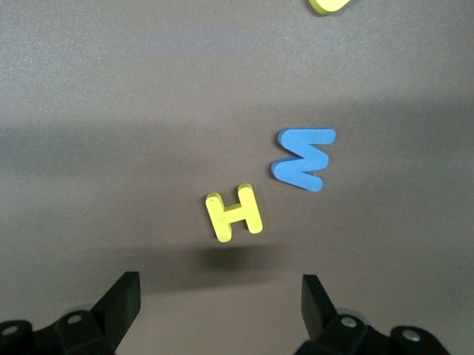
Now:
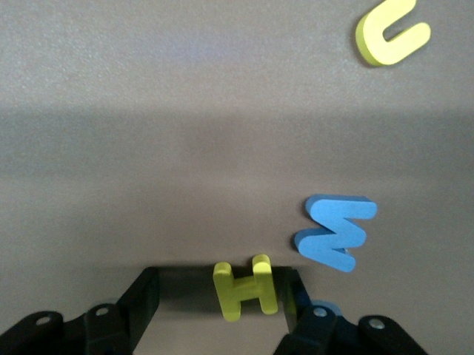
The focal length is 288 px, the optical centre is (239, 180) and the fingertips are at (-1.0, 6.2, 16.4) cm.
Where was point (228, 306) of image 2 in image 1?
[220, 228]
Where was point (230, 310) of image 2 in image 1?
[222, 231]
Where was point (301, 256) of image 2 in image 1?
[277, 182]
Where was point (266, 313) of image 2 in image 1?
[252, 232]
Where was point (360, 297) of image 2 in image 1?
[330, 215]
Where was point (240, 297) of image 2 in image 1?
[230, 220]
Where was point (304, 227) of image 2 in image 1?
[278, 157]
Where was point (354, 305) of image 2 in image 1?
[326, 223]
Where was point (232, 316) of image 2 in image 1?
[224, 236]
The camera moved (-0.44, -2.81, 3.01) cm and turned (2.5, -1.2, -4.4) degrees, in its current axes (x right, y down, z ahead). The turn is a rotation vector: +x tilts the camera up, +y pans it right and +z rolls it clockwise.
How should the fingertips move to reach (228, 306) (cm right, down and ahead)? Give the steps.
In image 1: (220, 228)
Lens distortion: small
Without the rotation = (220, 228) rotated by (-2.5, 1.2, 4.4) degrees = (222, 240)
Shift in y = 240 − 306 = -66 px
Pixels from centre = 240 − 180 = 60 px
Depth = (focal length × move down − pixels from centre × move ahead) ÷ shift = (288 × (-2.81) − 60 × 3.01) ÷ (-66) = (-809.28 − 180.6) ÷ (-66) = -989.88 ÷ (-66) = 15.0 cm
Right of the camera = (x − centre x) × depth ÷ focal length = (228 − 239) × 15.0 ÷ 288 = -0.6 cm
Down from the camera = (y − centre y) × depth ÷ focal length = (306 − 180) × 15.0 ÷ 288 = 6.6 cm
Offset = (right, down, depth) − fingertips = (-0.6, 6.6, 15.0) − (-1.0, 6.2, 16.4) = (0.4, 0.4, -1.4) cm
Is that point where the fingertips would close? yes
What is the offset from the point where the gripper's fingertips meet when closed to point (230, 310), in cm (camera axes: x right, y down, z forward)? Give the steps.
In image 1: (222, 231)
Lens distortion: small
Without the rotation = (222, 231) rotated by (-2.5, 1.2, 4.4) degrees = (224, 243)
Shift in y = 243 − 310 = -67 px
Pixels from centre = 243 − 180 = 63 px
Depth = (focal length × move down − pixels from centre × move ahead) ÷ shift = (288 × (-2.81) − 63 × 3.01) ÷ (-67) = (-809.28 − 189.63) ÷ (-67) = -998.91 ÷ (-67) = 14.9 cm
Right of the camera = (x − centre x) × depth ÷ focal length = (230 − 239) × 14.9 ÷ 288 = -0.5 cm
Down from the camera = (y − centre y) × depth ÷ focal length = (310 − 180) × 14.9 ÷ 288 = 6.7 cm
Offset = (right, down, depth) − fingertips = (-0.5, 6.7, 14.9) − (-1.0, 6.2, 16.4) = (0.5, 0.5, -1.5) cm
Is that point where the fingertips would close? yes
